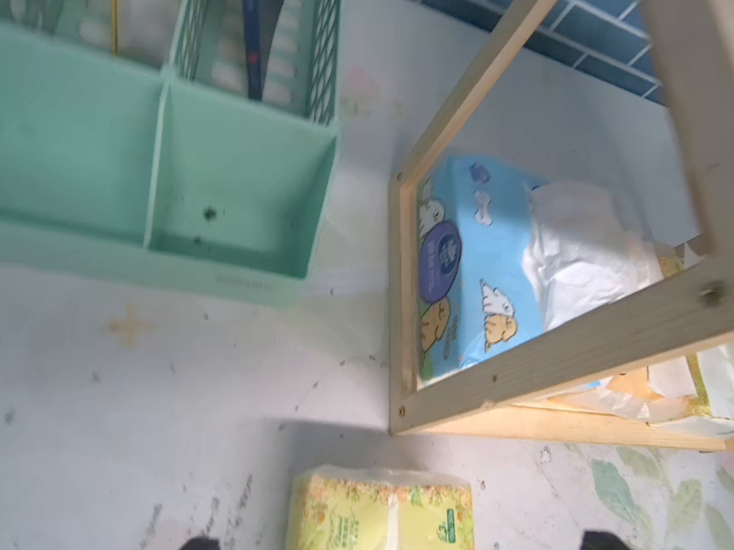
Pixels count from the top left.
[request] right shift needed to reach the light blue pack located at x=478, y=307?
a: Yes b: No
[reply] a
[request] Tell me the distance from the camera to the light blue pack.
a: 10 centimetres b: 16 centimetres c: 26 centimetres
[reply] c
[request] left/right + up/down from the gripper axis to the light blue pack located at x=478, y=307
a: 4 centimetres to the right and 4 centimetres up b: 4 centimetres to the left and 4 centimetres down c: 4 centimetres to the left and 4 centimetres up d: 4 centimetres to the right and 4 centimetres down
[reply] d
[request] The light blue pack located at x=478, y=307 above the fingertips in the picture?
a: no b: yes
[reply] b
